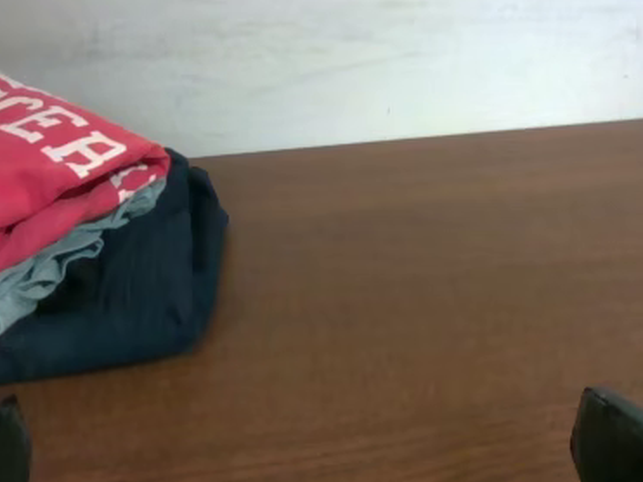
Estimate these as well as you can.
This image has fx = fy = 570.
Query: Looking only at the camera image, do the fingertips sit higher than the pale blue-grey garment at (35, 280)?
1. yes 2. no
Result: 2
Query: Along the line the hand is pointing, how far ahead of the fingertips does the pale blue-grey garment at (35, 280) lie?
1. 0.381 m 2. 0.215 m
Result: 2
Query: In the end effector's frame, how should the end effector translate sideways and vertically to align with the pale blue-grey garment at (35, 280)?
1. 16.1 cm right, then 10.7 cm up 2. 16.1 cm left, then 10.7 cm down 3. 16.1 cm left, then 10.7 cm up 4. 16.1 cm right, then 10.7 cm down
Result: 2
